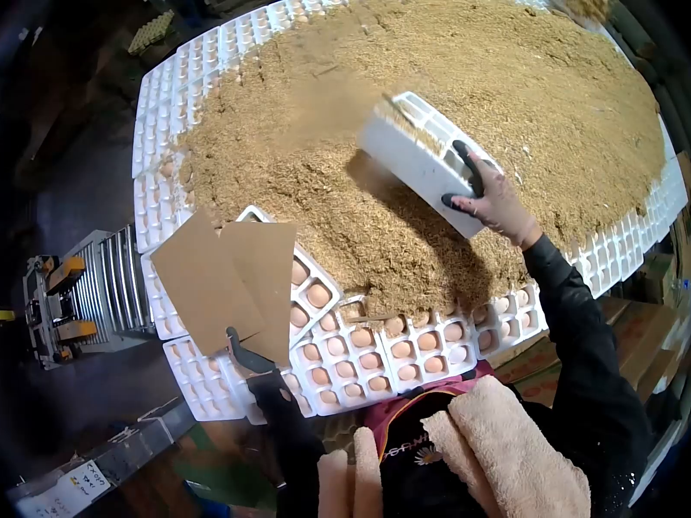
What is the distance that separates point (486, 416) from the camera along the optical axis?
0.578 feet

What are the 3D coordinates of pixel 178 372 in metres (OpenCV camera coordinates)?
(-0.453, 0.320, 0.576)

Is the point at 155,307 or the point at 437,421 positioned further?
the point at 155,307

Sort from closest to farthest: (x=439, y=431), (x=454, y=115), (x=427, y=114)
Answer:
1. (x=439, y=431)
2. (x=427, y=114)
3. (x=454, y=115)

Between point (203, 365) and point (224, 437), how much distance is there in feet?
0.926

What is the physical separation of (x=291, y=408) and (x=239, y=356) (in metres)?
0.133

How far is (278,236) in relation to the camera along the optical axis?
1.306ft

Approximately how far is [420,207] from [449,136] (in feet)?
0.473

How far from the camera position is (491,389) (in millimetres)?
204

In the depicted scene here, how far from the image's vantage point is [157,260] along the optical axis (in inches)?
17.57

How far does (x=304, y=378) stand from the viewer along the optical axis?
1.753ft

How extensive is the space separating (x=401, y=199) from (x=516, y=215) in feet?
0.745

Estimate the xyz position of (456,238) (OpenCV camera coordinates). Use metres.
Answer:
(0.209, -0.038, 0.467)

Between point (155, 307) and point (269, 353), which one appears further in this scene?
point (155, 307)

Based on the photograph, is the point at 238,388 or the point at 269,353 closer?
the point at 269,353

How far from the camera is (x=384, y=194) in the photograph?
0.477 m

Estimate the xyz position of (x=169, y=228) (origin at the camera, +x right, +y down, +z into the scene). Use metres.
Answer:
(-0.466, -0.080, 0.587)

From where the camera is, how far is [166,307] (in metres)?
0.586

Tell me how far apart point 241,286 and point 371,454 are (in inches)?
12.84

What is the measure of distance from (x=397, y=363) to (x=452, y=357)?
12.4 cm

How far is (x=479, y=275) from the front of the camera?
0.460 metres

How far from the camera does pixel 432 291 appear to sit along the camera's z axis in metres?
0.478

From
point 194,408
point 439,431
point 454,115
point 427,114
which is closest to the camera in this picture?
point 439,431
